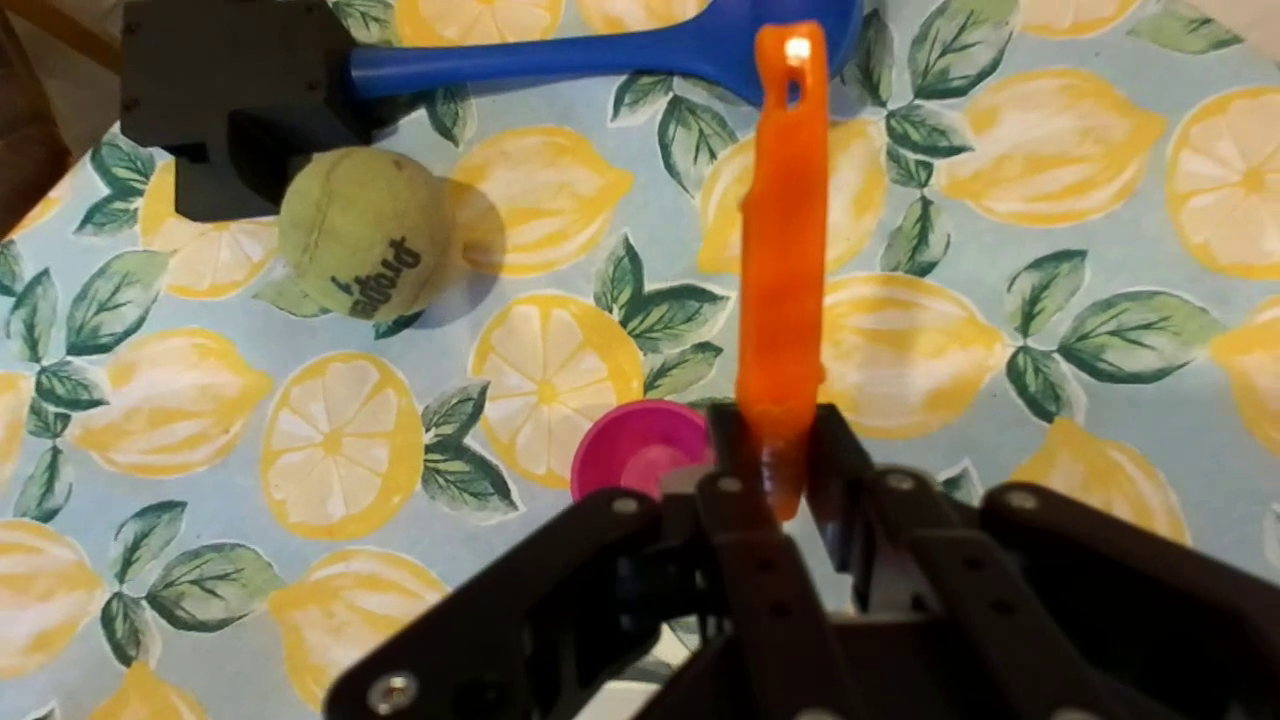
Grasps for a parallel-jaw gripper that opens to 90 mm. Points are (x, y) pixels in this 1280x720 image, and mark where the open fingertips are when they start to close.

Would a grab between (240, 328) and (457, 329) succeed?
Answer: No

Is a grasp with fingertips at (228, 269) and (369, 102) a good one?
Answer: No

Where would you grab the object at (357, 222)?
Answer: [[314, 332], [445, 151]]

